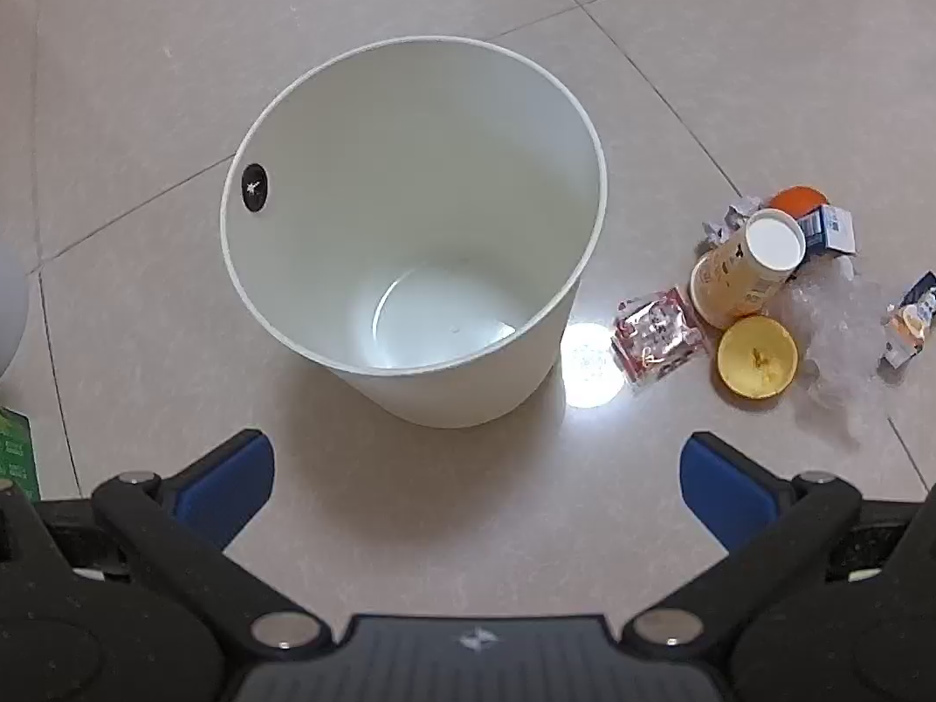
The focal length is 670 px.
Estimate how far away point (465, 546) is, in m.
0.558
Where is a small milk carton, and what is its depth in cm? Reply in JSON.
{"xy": [918, 318], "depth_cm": 53.1}
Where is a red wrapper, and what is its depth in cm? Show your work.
Position in the image: (656, 337)
Opposite edges: (613, 355), (694, 313)
Span in the image = √((694 − 613)² + (355 − 313)²) = 91 px
Real span ≈ 8.6 cm
Depth = focal length × real span / span in the image = 670 × 8.6 / 91 = 63.3 cm
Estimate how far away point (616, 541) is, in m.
0.546
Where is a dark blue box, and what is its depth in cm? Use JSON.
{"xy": [830, 230], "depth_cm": 52.1}
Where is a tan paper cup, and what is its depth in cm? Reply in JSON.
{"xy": [739, 274], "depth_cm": 51.5}
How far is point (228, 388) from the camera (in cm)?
63.2
